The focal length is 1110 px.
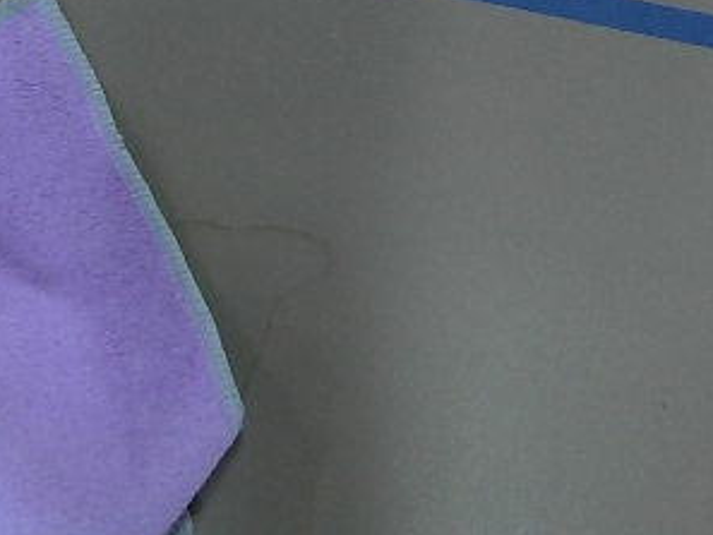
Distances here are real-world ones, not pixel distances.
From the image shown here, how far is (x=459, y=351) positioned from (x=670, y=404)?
2.70 inches

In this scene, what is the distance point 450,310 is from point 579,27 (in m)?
0.099

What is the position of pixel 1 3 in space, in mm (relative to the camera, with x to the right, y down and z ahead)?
(-115, -85, 350)

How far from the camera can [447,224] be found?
1.165 ft

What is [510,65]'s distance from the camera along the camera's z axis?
0.346 metres

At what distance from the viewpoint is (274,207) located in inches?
14.13

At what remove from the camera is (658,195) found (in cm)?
34.9

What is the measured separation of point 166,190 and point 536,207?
0.120 metres

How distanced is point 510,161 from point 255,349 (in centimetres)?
10.3

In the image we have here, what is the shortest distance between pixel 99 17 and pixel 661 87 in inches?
7.11

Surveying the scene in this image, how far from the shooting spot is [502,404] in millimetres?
363

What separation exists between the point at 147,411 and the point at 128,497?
0.027 meters

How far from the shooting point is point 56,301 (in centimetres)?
36.3

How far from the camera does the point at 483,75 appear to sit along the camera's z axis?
347 mm

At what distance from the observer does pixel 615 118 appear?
347 mm

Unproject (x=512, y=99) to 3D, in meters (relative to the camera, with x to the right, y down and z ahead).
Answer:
(0.049, -0.053, 0.348)

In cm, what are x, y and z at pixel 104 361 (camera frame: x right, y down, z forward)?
(-8.1, 3.0, 36.0)

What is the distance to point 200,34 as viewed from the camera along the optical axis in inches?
13.84
